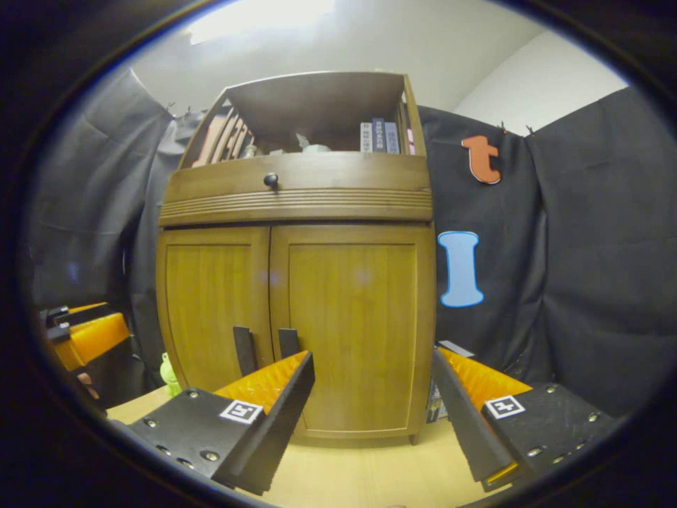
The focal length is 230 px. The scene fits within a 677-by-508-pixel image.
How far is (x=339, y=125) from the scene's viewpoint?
744 millimetres

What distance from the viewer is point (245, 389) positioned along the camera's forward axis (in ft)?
0.311

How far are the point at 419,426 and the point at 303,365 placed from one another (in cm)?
45.5

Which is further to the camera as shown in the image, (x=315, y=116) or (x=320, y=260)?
(x=315, y=116)

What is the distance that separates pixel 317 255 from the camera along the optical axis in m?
0.384

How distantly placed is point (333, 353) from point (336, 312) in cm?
8.6

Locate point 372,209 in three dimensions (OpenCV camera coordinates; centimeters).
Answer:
(5.8, -8.7, 38.0)

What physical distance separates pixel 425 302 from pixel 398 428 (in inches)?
13.65

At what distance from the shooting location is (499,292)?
77.8cm

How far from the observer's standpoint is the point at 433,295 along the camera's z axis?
14.19 inches

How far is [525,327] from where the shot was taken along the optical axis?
0.705 m

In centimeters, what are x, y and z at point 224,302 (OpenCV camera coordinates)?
(-22.0, 10.1, 38.4)

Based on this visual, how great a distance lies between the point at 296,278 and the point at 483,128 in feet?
4.241

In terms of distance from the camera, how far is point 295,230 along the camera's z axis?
15.40 inches

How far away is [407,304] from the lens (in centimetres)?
36.5

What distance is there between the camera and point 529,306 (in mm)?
716

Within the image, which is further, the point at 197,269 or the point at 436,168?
the point at 436,168

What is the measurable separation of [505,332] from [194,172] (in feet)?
4.185

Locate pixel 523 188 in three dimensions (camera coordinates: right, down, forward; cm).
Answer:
(88.7, -38.3, 78.5)

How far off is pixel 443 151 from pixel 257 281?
3.324 feet

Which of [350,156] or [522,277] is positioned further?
[522,277]
